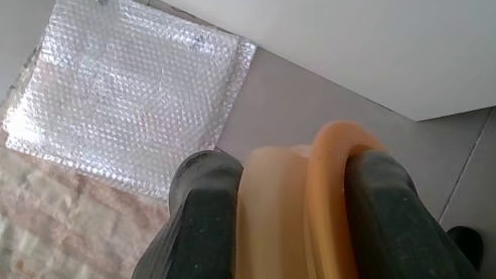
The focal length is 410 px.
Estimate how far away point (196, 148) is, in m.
0.634
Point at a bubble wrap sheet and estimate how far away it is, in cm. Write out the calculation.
Position in the image: (130, 90)
Opposite edges: (34, 59), (222, 128)
Apparent size = sqrt((222 - 34)^2 + (128 - 59)^2) = 200 px
Physical size ≈ 31.7 cm
Depth = focal length * physical size / apparent size = 410 * 31.7 / 200 = 65.0 cm
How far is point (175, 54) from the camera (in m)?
0.634
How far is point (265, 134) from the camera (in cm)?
64.6
